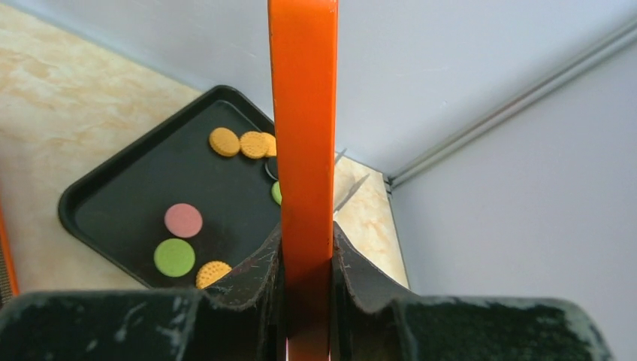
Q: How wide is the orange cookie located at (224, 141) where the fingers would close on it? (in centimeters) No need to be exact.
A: 5 centimeters
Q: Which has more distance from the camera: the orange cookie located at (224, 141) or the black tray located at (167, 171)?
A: The orange cookie
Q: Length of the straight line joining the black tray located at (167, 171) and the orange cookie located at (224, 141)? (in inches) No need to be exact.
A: 4 inches
